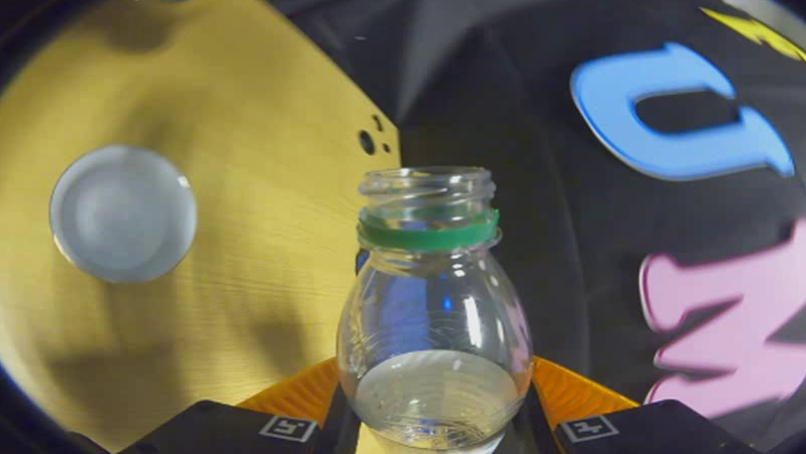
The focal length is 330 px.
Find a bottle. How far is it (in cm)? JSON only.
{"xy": [432, 333], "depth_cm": 8.9}
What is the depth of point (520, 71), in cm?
56.5
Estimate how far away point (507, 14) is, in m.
0.528
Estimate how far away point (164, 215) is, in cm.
14.4
